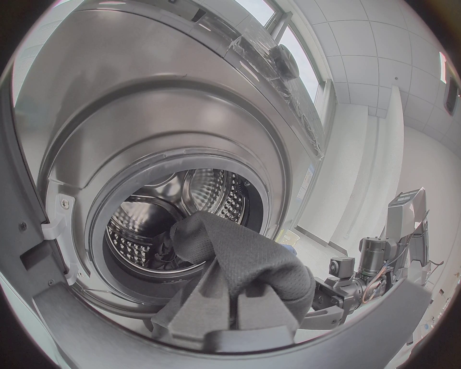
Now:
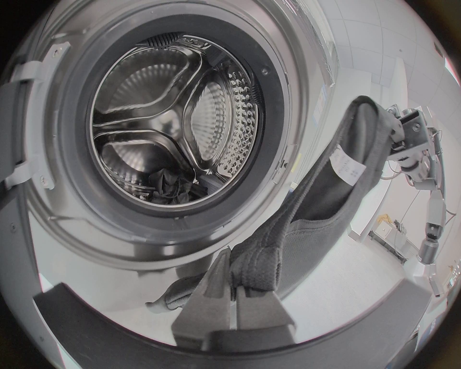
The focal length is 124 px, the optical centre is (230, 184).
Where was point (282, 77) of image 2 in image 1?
[261, 189]
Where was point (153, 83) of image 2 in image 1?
hidden
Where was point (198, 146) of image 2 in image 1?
[195, 203]
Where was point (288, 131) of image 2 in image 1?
[268, 221]
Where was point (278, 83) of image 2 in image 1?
[258, 193]
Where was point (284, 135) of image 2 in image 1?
[263, 226]
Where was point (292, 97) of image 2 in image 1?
[273, 193]
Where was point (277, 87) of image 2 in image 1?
[257, 195]
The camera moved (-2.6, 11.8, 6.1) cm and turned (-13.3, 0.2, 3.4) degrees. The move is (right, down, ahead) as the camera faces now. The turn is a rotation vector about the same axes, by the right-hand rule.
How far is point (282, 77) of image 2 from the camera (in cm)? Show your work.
Same point in image 1: (261, 189)
Lens distortion: too large to triangulate
Depth ≈ 14.2 cm
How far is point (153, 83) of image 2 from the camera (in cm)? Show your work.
Same point in image 1: hidden, so can't triangulate
Depth ≈ 25.0 cm
